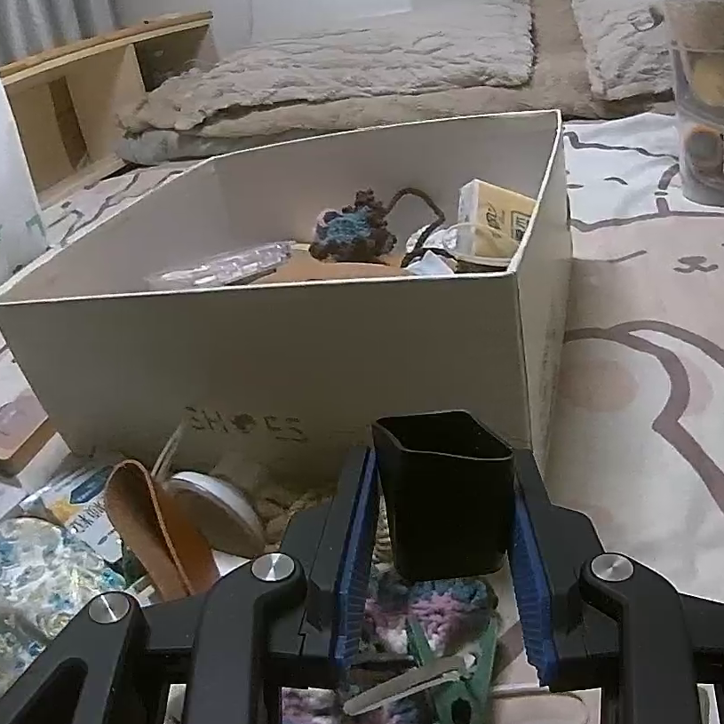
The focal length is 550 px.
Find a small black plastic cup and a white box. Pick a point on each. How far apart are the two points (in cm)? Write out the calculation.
Small black plastic cup: pixel (443, 469), depth ≈ 10.3 cm
White box: pixel (281, 373), depth ≈ 19.6 cm
Difference in the image plane ≈ 6.0 cm
Depth difference = 19.6 - 10.3 = 9.3 cm
Distance = √(difference in the image plane² + depth difference²) = √(6.0² + 9.3²) = 11.1 cm
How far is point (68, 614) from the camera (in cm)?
15.4
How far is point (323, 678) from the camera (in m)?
0.07
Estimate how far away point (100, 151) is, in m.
1.11
